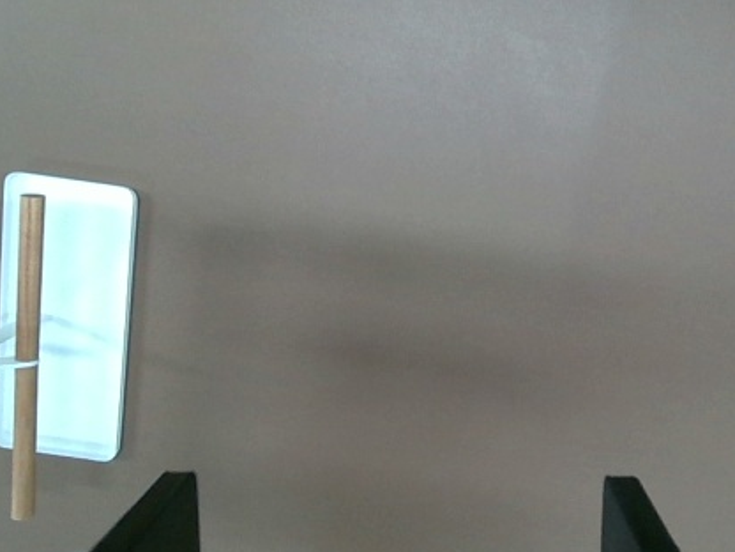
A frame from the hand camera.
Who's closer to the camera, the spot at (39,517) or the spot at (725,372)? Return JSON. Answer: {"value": "spot at (725,372)"}
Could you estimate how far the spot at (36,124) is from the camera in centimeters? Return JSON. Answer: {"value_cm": 58}
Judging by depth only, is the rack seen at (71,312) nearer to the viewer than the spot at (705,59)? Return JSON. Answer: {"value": false}
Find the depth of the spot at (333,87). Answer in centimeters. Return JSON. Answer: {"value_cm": 54}
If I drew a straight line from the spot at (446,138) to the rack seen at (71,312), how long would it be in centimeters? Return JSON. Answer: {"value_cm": 34}
